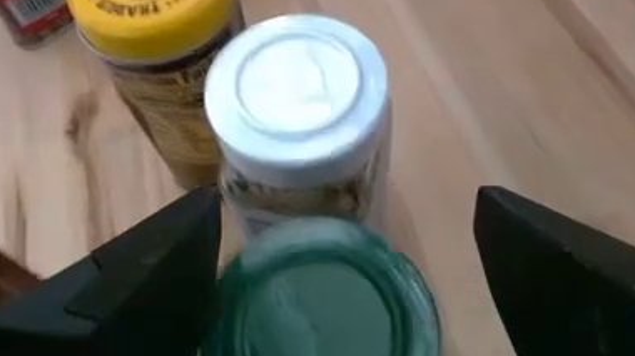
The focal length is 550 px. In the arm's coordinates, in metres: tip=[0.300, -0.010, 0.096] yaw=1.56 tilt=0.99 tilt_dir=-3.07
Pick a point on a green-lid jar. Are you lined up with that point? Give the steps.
Green-lid jar: pixel (321, 328)
Going straight down, the gripper lands at: (370, 347)
Offset right in the image ~ -0.006 m
Offset up in the image ~ -0.025 m (as if seen from straight overhead; perspective puts the point's pixel above the landing spot)
Image right, in the arm's axes = (cos(yaw), sin(yaw)) = (cos(1.56), sin(1.56)) = (0.011, 1.000)
Image up, in the arm's axes = (-sin(yaw), cos(yaw)) = (-1.000, 0.011)
Move = offset right * image right + offset up * image up = -0.006 * (0.011, 1.000) + (-0.025) * (-1.000, 0.011) = (0.025, -0.006) m
Goal = tip + move = (0.300, -0.010) + (0.025, -0.006) = (0.325, -0.016) m
Length of the move = sqrt(0.025**2 + (-0.006)**2) = 0.026 m
Lined up (within 0.02 m)? 0.026 >= 0.02, so no
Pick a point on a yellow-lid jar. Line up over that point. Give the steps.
Yellow-lid jar: pixel (151, 10)
Going straight down, the gripper lands at: (370, 347)
Offset right in the image ~ -0.053 m
Offset up in the image ~ 0.063 m
Image right, in the arm's axes = (cos(yaw), sin(yaw)) = (cos(1.56), sin(1.56)) = (0.011, 1.000)
Image up, in the arm's axes = (-sin(yaw), cos(yaw)) = (-1.000, 0.011)
Move = offset right * image right + offset up * image up = -0.053 * (0.011, 1.000) + 0.063 * (-1.000, 0.011) = (-0.064, -0.052) m
Goal = tip + move = (0.300, -0.010) + (-0.064, -0.052) = (0.236, -0.062) m
Length of the move = sqrt((-0.064)**2 + (-0.052)**2) = 0.082 m
Already lined up (within 0.02 m)? 0.082 >= 0.02, so no
